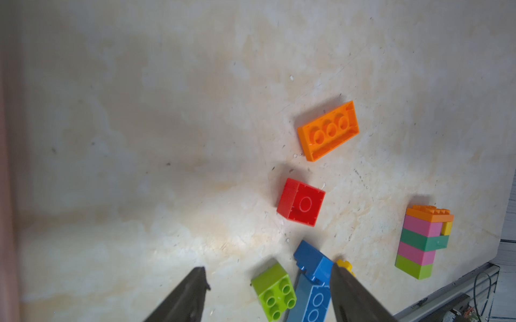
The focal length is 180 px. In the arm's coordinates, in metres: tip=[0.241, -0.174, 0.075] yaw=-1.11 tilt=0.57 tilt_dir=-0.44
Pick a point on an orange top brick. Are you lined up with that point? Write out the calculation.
Orange top brick: at (330, 130)
Where the gripper would land: (230, 225)
Offset right in the image ≈ 0.097 m
Offset up in the image ≈ 0.076 m
Image right, in the arm's axes = (cos(yaw), sin(yaw)) = (cos(-1.11), sin(-1.11)) = (0.445, -0.896)
Image up, in the arm's axes = (-sin(yaw), cos(yaw)) = (0.896, 0.445)
Move = offset right · image right + offset up · image up = 0.097 · (0.445, -0.896) + 0.076 · (0.896, 0.445) = (0.111, -0.053) m
New position = tip + move = (0.241, -0.174) + (0.111, -0.053) = (0.352, -0.227) m
Length of the move = √(0.111² + (-0.053)²) = 0.123 m
Lined up (within 0.02 m)? 0.123 ≥ 0.02, so no
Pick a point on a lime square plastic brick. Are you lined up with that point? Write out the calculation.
Lime square plastic brick: at (271, 284)
Where the gripper would land: (230, 225)
Offset right in the image ≈ 0.030 m
Offset up in the image ≈ -0.048 m
Image right, in the arm's axes = (cos(yaw), sin(yaw)) = (cos(-1.11), sin(-1.11)) = (0.445, -0.896)
Image up, in the arm's axes = (-sin(yaw), cos(yaw)) = (0.896, 0.445)
Move = offset right · image right + offset up · image up = 0.030 · (0.445, -0.896) + (-0.048) · (0.896, 0.445) = (-0.030, -0.048) m
New position = tip + move = (0.241, -0.174) + (-0.030, -0.048) = (0.211, -0.222) m
Length of the move = √((-0.030)² + (-0.048)²) = 0.057 m
Lined up (within 0.02 m)? 0.057 ≥ 0.02, so no
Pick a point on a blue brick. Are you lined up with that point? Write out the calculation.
Blue brick: at (314, 263)
Where the gripper would land: (230, 225)
Offset right in the image ≈ 0.068 m
Offset up in the image ≈ -0.036 m
Image right, in the arm's axes = (cos(yaw), sin(yaw)) = (cos(-1.11), sin(-1.11)) = (0.445, -0.896)
Image up, in the arm's axes = (-sin(yaw), cos(yaw)) = (0.896, 0.445)
Move = offset right · image right + offset up · image up = 0.068 · (0.445, -0.896) + (-0.036) · (0.896, 0.445) = (-0.002, -0.077) m
New position = tip + move = (0.241, -0.174) + (-0.002, -0.077) = (0.239, -0.251) m
Length of the move = √((-0.002)² + (-0.077)²) = 0.077 m
Lined up (within 0.02 m)? 0.077 ≥ 0.02, so no
